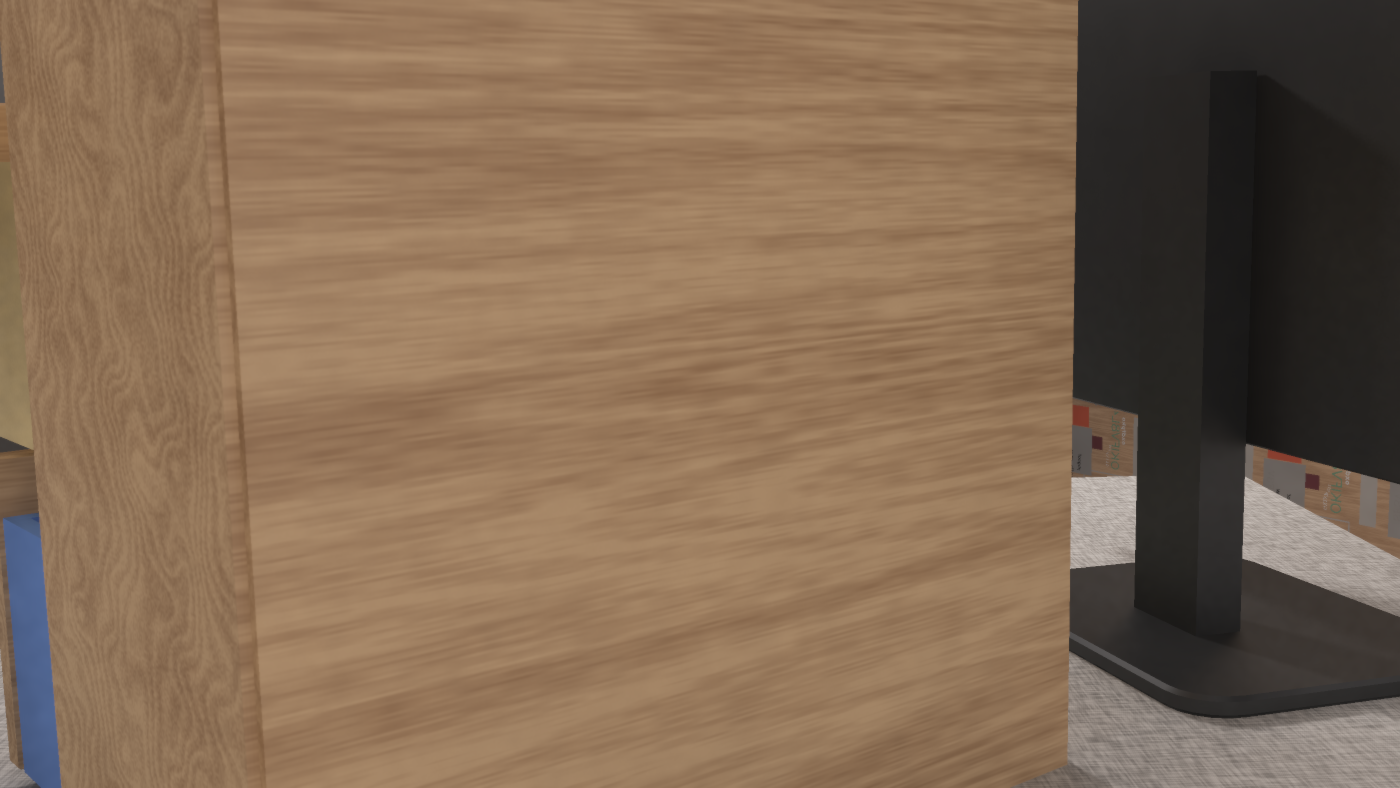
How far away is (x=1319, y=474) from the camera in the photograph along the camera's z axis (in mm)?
3734

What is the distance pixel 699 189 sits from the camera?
48.0 centimetres

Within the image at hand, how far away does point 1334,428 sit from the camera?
0.694 meters

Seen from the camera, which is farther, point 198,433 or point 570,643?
point 570,643

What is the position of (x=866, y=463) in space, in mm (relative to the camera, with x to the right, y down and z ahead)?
(57, 24, 538)

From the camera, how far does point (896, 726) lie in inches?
22.10

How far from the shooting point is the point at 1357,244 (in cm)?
67.3

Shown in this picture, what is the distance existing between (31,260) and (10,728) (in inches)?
8.78

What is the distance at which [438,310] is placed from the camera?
0.426 meters

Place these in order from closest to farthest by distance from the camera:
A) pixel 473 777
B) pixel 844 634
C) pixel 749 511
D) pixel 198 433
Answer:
1. pixel 198 433
2. pixel 473 777
3. pixel 749 511
4. pixel 844 634

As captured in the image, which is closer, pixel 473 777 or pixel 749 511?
pixel 473 777

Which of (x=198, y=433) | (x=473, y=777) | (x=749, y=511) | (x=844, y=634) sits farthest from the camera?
(x=844, y=634)

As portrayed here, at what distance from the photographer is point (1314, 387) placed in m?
0.705

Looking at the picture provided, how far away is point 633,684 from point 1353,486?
11.604 feet

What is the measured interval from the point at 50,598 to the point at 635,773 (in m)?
0.209

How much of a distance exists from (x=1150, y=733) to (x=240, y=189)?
1.485ft

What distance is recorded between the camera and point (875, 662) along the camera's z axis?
0.551m

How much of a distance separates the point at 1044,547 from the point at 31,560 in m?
0.384

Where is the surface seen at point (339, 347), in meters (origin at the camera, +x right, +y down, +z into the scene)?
(-0.094, -0.012, 0.409)

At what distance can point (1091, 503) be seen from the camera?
110.7cm

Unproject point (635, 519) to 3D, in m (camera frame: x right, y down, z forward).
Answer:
(-0.020, 0.038, 0.477)

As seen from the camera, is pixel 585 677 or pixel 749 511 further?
pixel 749 511

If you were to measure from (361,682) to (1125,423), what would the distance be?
13.155ft
